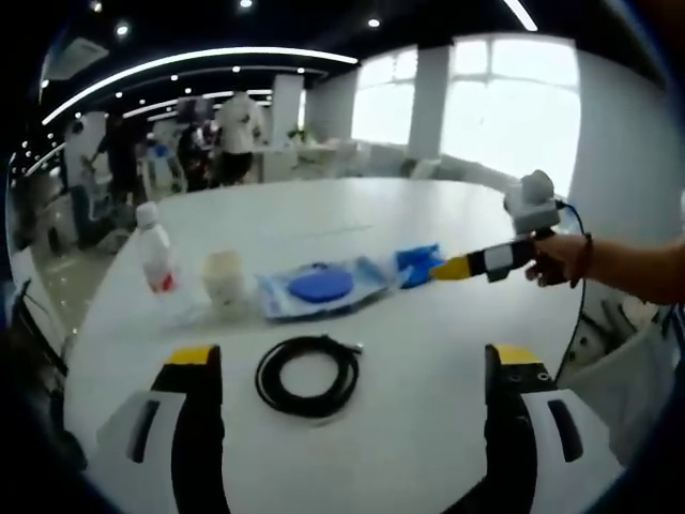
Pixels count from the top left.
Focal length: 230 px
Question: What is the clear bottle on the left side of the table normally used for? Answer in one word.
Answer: Drinking

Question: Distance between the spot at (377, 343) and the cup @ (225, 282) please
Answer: 0.214 m

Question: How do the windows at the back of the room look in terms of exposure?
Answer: Very bright and overexposed.

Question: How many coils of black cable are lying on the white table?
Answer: There is one coil of black cable on the table.

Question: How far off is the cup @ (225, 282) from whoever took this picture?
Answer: 0.257 m

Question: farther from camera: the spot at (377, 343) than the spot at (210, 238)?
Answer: No

